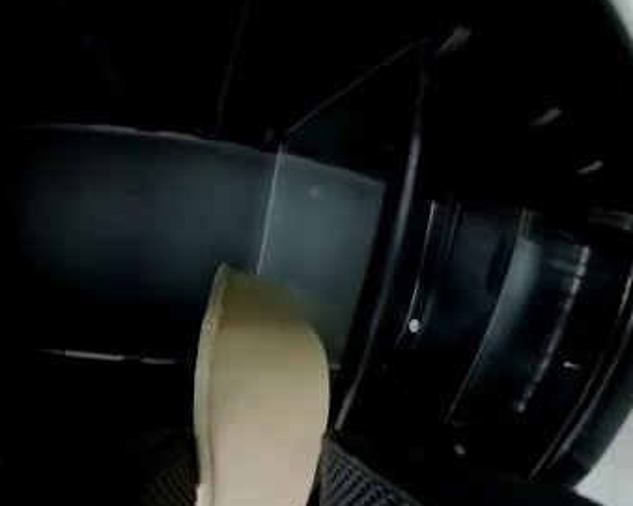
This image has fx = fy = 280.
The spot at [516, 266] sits 33 cm from the camera.
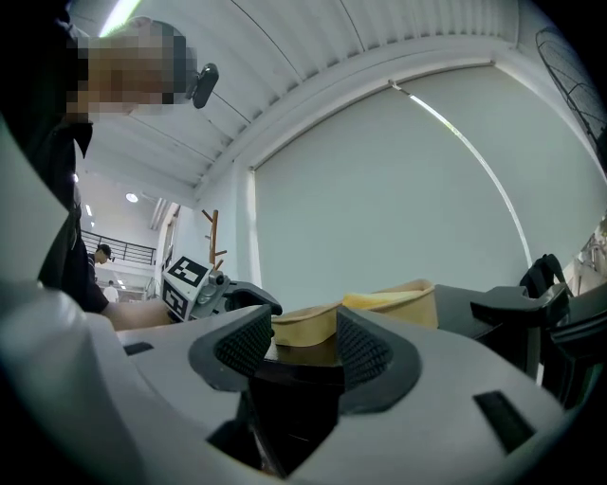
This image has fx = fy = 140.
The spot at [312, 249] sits 92 cm from the camera.
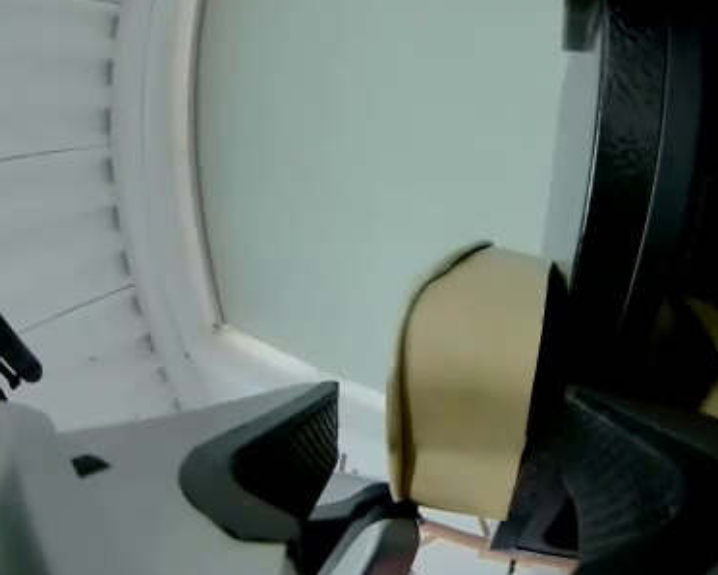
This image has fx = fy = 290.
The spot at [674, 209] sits 5 cm from the camera.
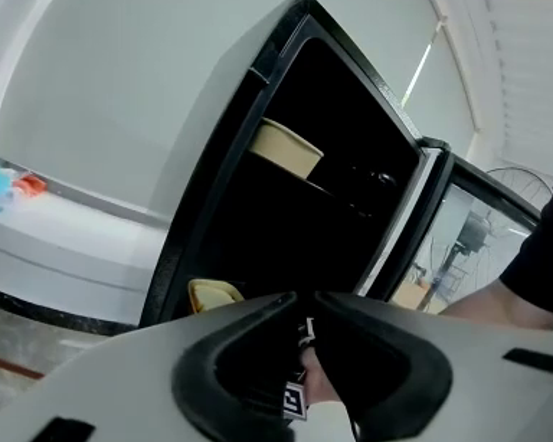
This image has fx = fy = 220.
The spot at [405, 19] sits 87 cm from the camera.
